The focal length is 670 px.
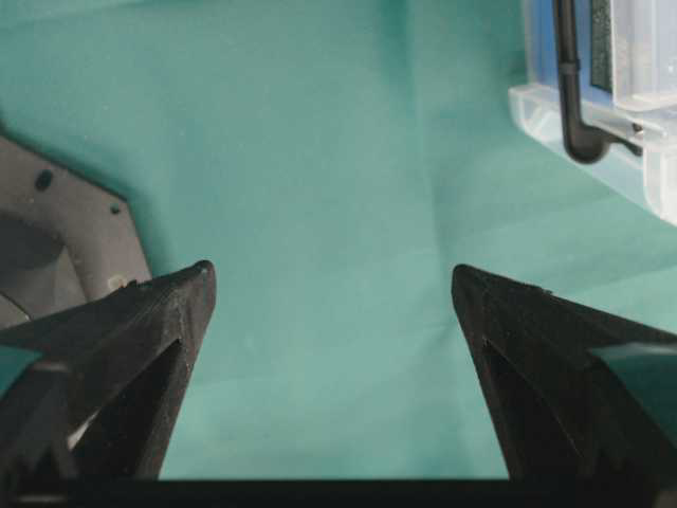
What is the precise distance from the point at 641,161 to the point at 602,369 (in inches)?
8.86

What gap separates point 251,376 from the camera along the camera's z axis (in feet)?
1.517

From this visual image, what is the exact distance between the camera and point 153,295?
131mm

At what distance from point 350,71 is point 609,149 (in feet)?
0.494

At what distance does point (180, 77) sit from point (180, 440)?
0.253 meters

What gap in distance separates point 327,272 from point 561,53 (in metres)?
0.199

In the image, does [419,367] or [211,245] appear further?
[419,367]

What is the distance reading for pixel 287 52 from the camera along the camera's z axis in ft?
1.242

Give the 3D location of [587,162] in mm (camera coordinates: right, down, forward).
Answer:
(125, -42, 323)

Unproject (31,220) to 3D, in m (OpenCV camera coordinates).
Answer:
(-0.168, -0.016, 0.380)

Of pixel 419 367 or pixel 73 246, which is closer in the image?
pixel 73 246

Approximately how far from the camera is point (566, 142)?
0.325 meters

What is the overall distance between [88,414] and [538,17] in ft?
1.195

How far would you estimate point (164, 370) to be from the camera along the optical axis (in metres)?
0.139

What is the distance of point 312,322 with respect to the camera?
0.452m

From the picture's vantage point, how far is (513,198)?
1.446ft

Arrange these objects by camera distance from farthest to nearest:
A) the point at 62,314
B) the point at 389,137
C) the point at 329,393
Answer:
the point at 329,393, the point at 389,137, the point at 62,314

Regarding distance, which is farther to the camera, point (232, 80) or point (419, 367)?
point (419, 367)

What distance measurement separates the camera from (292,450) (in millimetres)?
495

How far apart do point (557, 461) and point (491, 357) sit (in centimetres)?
2.6

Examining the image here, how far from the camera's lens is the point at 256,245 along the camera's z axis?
1.386 feet

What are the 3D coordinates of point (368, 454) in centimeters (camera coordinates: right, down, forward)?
(3.1, 15.5, 50.8)

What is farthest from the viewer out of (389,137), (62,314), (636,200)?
(389,137)
